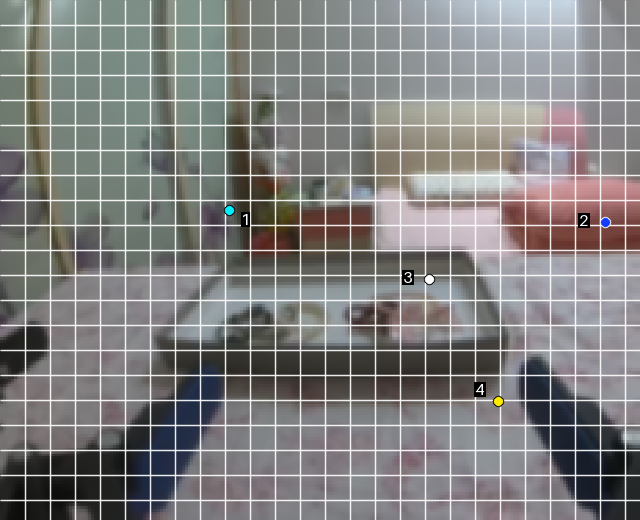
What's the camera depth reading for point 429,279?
17.3 inches.

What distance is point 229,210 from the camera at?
86.7 inches.

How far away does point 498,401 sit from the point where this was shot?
9.2 inches.

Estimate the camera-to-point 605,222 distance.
37.7 inches.

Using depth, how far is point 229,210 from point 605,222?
78.2 inches.

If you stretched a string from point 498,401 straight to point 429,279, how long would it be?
8.7 inches.

